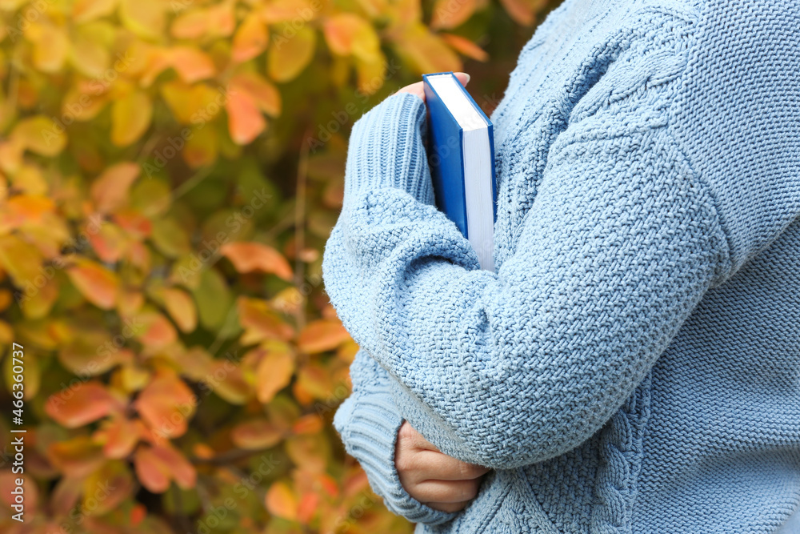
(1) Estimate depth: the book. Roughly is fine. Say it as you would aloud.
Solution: eighty-five centimetres
